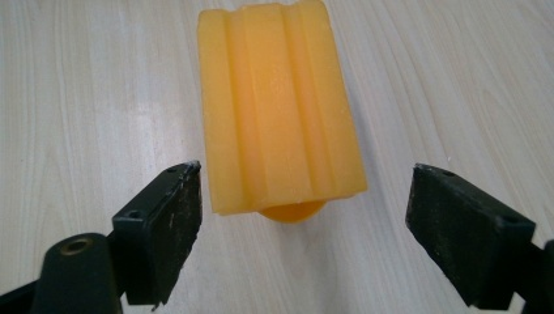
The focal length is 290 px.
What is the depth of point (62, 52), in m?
0.238
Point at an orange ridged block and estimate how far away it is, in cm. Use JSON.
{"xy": [285, 166], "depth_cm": 12.9}
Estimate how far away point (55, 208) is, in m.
0.207
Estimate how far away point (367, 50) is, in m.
0.242
